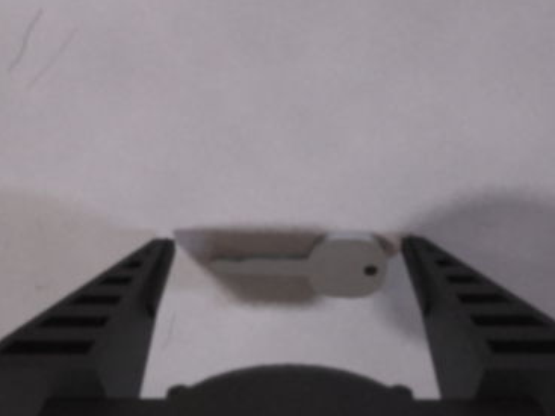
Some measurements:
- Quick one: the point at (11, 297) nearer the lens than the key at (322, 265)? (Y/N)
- N
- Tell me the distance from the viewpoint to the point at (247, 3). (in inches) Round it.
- 4 inches
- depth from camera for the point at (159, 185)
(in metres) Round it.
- 0.12 metres
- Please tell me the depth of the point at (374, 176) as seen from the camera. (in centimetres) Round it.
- 12 centimetres
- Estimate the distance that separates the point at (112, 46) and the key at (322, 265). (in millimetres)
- 78 millimetres
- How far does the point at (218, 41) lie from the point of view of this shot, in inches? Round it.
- 4 inches
